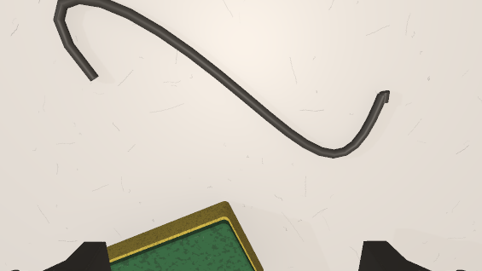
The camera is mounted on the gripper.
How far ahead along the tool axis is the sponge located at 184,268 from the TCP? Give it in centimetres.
5.3
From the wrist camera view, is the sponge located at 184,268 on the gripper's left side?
Yes.
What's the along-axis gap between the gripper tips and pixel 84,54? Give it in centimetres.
7.9
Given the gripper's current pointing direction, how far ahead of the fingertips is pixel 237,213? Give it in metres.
0.081
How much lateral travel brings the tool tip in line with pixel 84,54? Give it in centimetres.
left by 8.1
